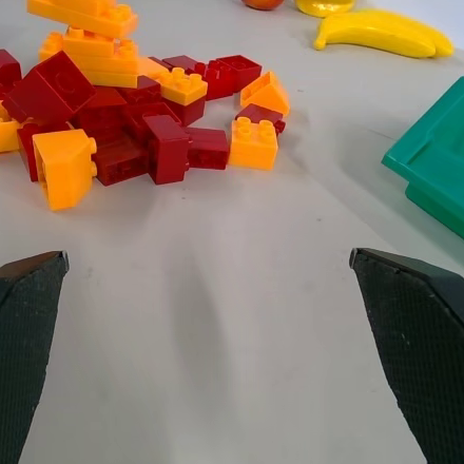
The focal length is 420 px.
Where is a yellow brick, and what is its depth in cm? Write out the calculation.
Pixel: (253, 140)
Endpoints: (232, 141), (278, 145)
Apparent span = √((278 − 232)² + (145 − 141)²) = 46 px
True span ≈ 3.0 cm
Depth = focal length × true span / apparent span = 420 × 3.0 / 46 = 27.4 cm
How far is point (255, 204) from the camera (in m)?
0.253
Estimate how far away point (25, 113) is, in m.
0.238
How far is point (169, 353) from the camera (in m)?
0.171
